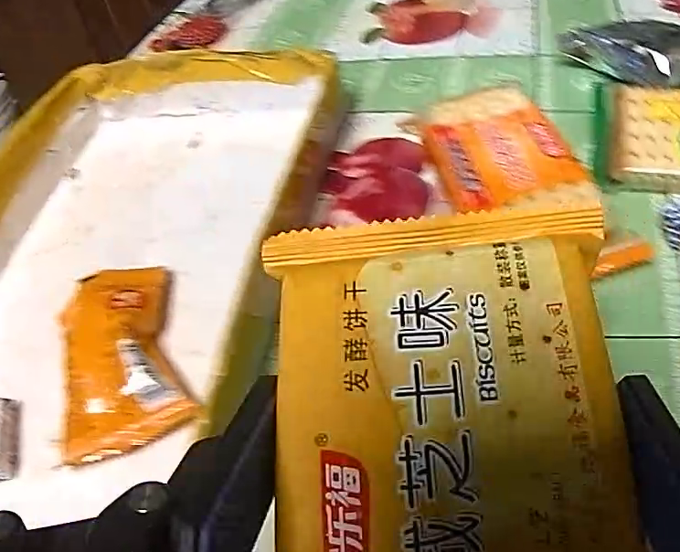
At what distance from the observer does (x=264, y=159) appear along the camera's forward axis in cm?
28.7

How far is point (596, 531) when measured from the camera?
0.274 feet

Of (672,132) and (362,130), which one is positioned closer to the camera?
(672,132)

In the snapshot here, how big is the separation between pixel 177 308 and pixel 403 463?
164 mm

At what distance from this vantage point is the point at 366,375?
0.354 feet

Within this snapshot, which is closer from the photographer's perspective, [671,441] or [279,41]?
[671,441]

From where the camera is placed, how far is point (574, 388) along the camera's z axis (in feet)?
0.324

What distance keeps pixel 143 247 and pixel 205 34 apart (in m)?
0.217

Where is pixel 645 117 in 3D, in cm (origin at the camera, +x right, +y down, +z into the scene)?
(13.1, -6.9, 21.1)

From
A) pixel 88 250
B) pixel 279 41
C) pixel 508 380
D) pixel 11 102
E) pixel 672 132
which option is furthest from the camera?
pixel 11 102

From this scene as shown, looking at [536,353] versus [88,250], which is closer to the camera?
[536,353]

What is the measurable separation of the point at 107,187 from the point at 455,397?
26.6 centimetres

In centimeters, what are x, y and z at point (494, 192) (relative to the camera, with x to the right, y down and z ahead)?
(6.0, -3.3, 21.3)

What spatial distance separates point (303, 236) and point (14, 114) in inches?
72.54

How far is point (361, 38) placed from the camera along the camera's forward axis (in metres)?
0.358

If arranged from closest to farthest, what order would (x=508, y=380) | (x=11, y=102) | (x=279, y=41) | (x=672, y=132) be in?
(x=508, y=380), (x=672, y=132), (x=279, y=41), (x=11, y=102)

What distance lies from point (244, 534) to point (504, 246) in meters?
0.079

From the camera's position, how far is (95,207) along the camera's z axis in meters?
0.297

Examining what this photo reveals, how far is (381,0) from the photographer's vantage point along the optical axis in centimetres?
39.3

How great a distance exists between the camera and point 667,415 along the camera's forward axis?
0.287 feet

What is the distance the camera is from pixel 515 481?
9.2 centimetres

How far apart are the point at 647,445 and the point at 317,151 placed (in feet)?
0.650

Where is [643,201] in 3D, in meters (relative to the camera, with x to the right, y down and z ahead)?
(0.130, -0.031, 0.216)
